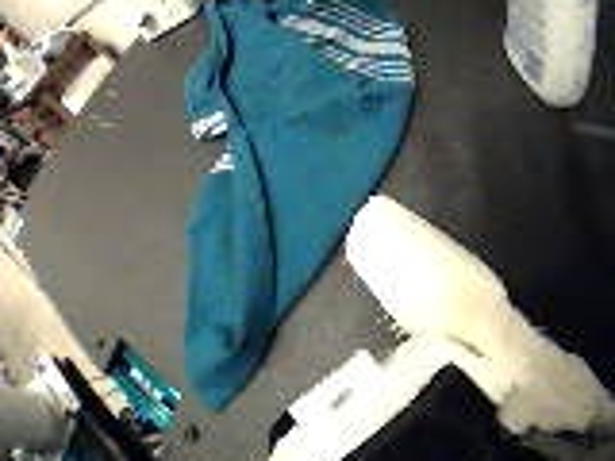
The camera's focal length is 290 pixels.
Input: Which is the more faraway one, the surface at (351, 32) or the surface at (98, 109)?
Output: The surface at (98, 109).
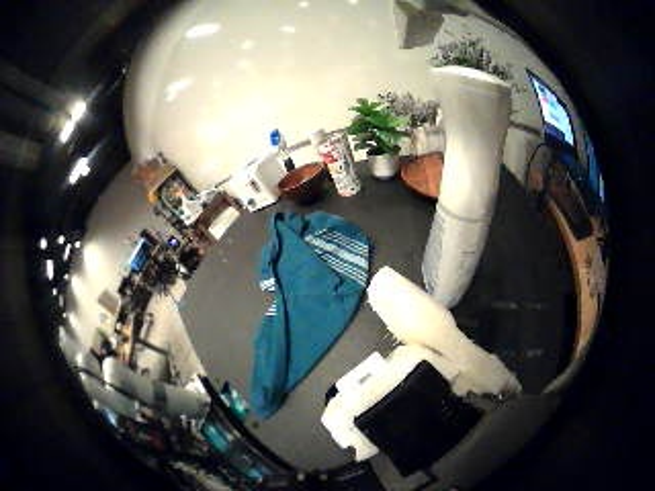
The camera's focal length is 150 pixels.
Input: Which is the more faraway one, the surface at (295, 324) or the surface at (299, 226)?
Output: The surface at (299, 226).
